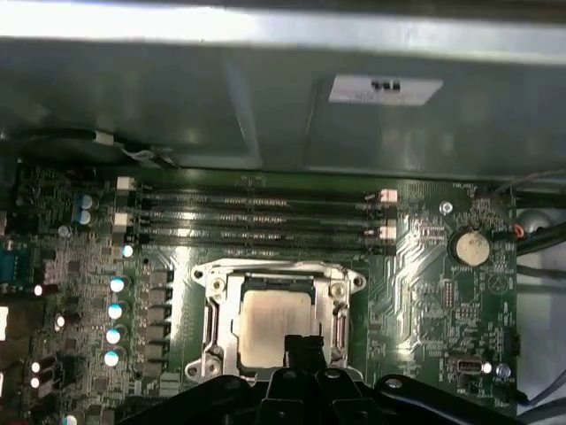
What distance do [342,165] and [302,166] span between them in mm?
23

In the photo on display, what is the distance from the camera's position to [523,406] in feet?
0.62

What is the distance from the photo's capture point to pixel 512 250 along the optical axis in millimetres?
210

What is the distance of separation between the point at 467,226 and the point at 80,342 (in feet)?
0.78

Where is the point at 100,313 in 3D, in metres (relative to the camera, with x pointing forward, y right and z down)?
(0.204, -0.106, 0.057)

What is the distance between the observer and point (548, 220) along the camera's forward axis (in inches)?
8.90

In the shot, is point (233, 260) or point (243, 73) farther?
point (233, 260)

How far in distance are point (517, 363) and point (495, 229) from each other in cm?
8.6

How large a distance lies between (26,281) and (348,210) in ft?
0.64

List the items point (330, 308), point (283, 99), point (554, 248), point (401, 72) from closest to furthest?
point (401, 72)
point (283, 99)
point (330, 308)
point (554, 248)

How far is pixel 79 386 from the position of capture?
0.659 ft

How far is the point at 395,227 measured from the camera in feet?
0.63

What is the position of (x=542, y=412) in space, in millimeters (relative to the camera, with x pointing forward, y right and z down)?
(174, 131, 98)

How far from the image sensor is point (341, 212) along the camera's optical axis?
0.682ft

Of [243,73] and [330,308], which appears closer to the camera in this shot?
[243,73]

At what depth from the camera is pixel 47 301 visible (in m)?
0.20

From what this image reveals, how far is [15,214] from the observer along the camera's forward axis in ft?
0.62

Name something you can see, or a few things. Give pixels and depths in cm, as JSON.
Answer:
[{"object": "white label", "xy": [385, 88], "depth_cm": 10.0}, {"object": "cpu cover", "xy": [279, 270], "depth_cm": 20.5}]
